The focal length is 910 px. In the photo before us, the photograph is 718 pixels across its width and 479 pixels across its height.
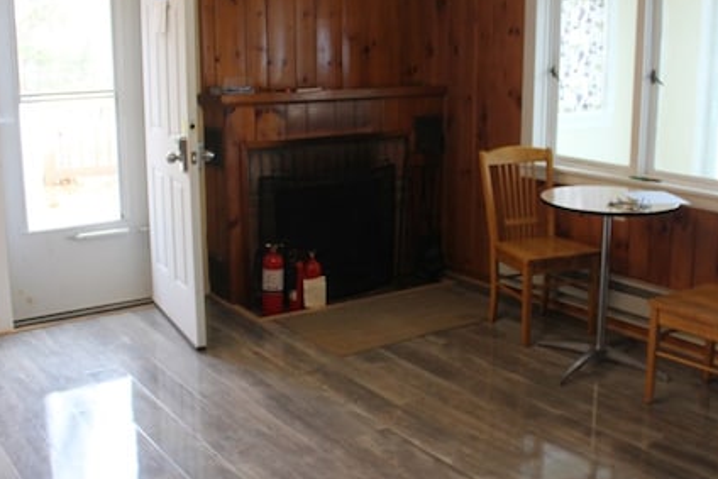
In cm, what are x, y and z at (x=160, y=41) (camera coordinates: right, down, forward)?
(-96, -96, 444)

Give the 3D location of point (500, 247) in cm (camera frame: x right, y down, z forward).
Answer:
(72, 4, 464)

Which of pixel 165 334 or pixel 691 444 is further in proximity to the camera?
pixel 165 334

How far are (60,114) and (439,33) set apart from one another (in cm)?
228

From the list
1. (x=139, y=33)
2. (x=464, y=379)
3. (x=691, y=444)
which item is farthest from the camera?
(x=139, y=33)

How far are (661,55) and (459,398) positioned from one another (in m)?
2.00

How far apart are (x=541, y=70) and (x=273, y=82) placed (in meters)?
1.50

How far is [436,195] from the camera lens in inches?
224

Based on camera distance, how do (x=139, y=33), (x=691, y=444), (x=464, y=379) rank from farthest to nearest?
(x=139, y=33), (x=464, y=379), (x=691, y=444)

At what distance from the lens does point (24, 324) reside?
4.82m

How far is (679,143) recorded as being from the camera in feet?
15.0

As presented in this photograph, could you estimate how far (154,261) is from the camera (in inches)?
196

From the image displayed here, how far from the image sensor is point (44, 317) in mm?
4903

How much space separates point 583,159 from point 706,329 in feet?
5.27

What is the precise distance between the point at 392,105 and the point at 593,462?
2724 mm

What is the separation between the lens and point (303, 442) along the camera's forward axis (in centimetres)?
348

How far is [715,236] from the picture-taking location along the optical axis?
4.18 meters

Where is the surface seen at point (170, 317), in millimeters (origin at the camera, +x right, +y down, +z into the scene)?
(-987, 407, 4832)

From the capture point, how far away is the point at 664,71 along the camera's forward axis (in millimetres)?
4474

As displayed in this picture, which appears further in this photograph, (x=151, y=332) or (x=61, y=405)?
(x=151, y=332)

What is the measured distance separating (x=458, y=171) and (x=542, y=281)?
3.23 feet

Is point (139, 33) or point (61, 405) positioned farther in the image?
point (139, 33)

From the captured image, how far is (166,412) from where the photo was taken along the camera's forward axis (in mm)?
3768
